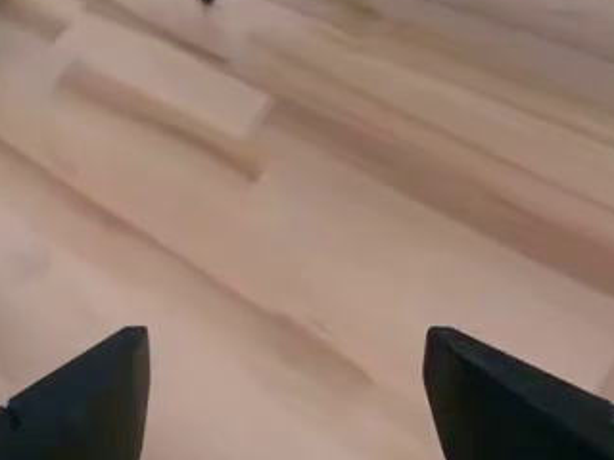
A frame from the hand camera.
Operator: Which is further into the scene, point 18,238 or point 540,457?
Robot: Point 18,238 is the more distant one.
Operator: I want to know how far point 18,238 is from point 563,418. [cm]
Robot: Roughly 45.2cm.
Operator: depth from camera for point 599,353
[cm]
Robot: 36.5cm, roughly.
